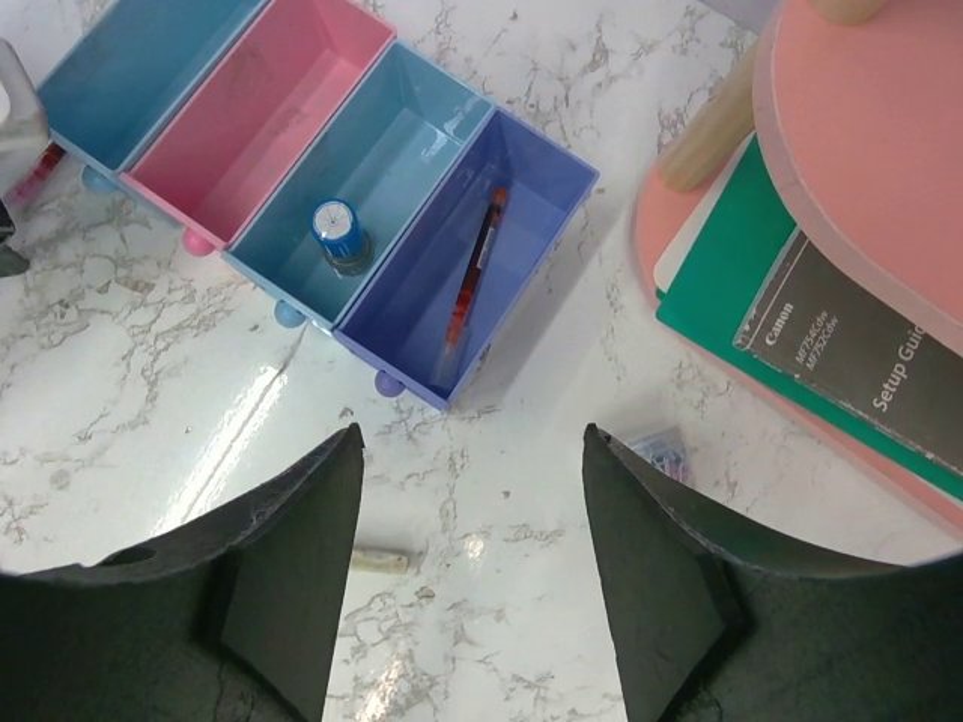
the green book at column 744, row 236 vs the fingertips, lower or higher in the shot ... higher
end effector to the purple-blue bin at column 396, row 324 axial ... 195 millimeters
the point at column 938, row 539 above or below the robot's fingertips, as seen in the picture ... below
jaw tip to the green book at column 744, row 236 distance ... 314 millimeters
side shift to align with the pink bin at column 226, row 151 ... 165 millimeters left
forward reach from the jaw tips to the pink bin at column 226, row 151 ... 280 millimeters
